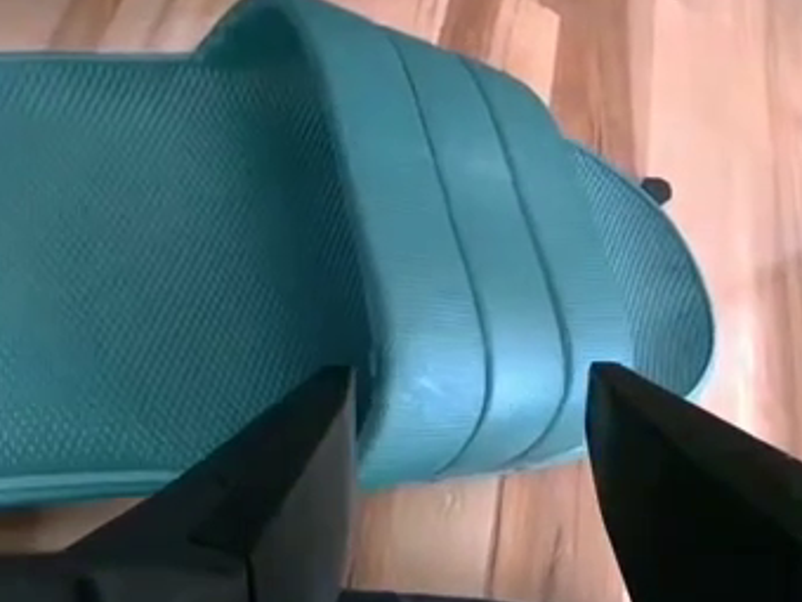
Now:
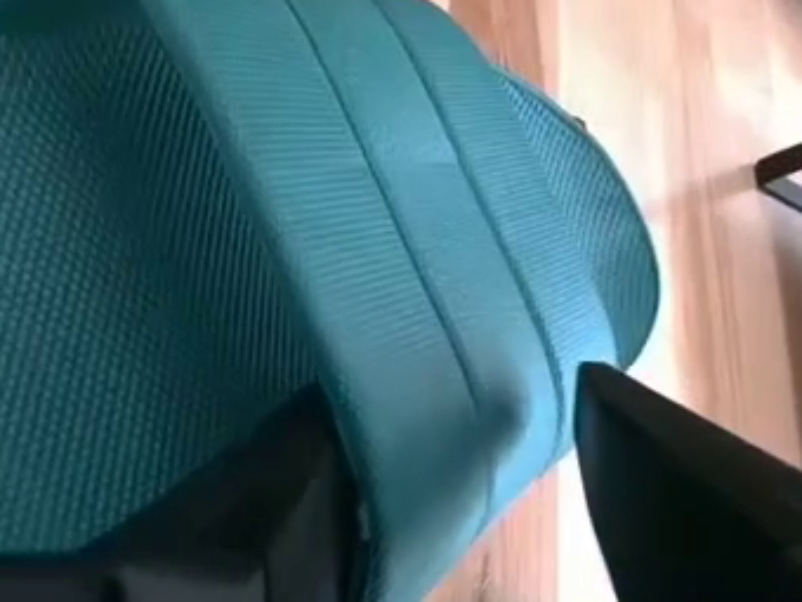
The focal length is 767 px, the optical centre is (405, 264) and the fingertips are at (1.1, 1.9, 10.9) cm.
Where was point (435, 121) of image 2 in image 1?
[497, 150]
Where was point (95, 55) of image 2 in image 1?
[273, 93]
